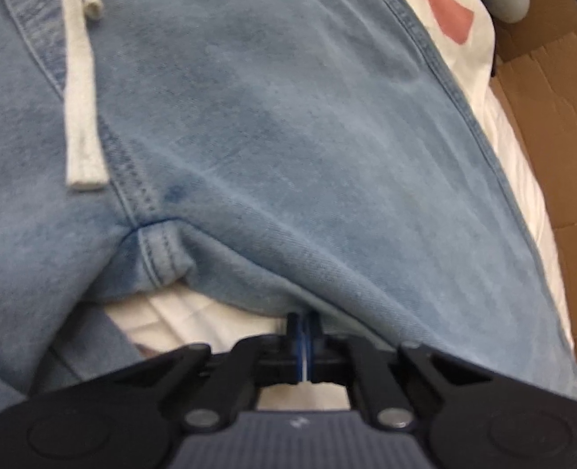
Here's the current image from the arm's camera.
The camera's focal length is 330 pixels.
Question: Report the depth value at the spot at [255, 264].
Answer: Around 4.7 inches

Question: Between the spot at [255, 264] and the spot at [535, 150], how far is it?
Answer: Around 20.9 inches

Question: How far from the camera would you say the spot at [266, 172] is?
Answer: Around 5.9 inches

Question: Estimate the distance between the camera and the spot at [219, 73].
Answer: Around 5.5 inches

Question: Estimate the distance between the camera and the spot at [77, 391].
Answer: Around 2.2 inches

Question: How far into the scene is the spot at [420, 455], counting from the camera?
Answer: Around 1.6 inches

